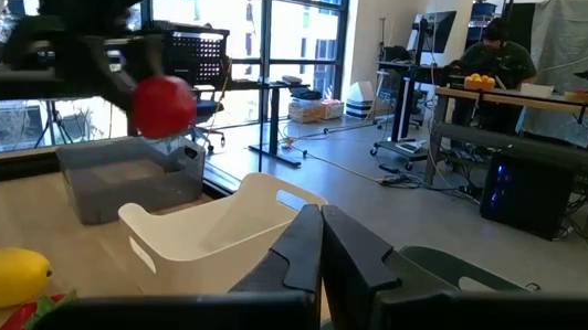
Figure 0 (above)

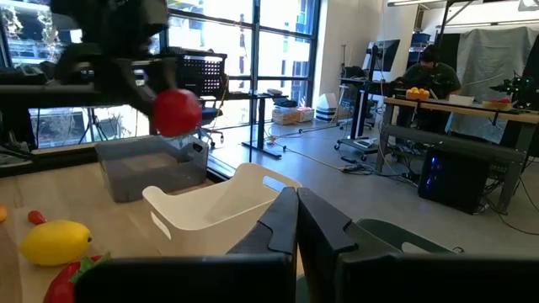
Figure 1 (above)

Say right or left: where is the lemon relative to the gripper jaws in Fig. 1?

left

